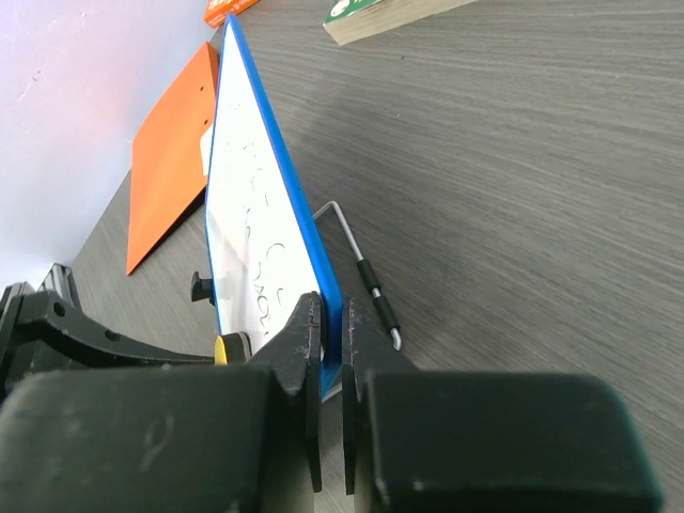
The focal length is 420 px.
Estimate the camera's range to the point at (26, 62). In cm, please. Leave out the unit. 64
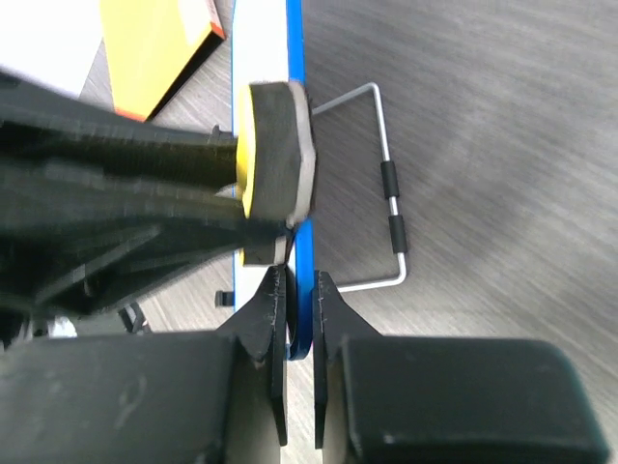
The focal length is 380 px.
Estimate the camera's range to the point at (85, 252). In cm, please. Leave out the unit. 11
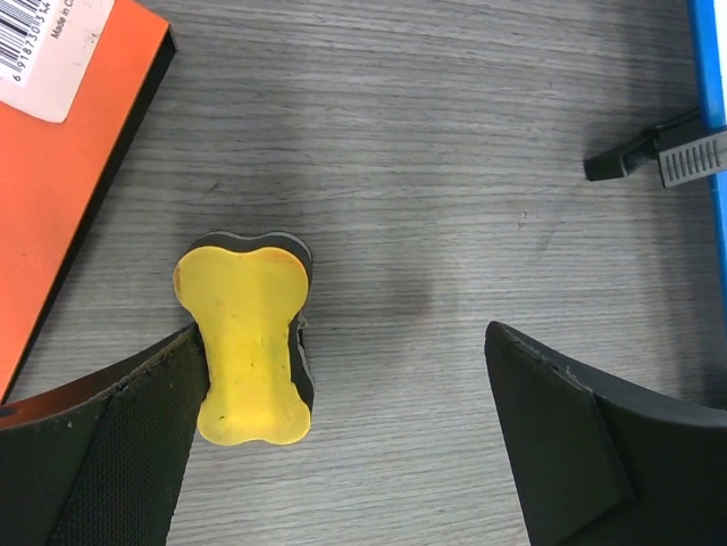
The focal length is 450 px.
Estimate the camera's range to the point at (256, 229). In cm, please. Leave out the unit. 15
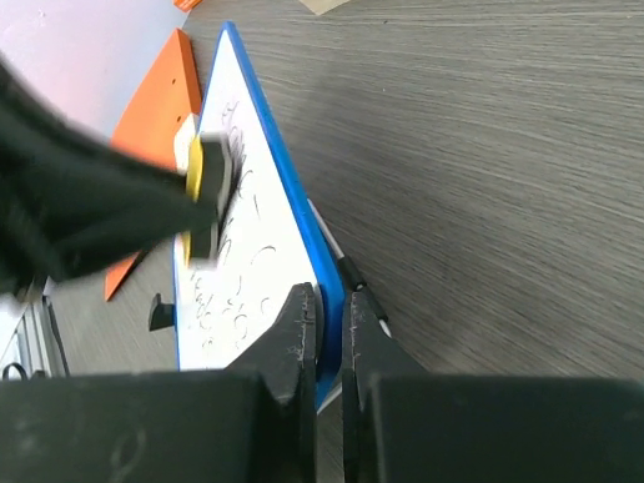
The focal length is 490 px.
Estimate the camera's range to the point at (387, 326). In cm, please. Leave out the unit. 28
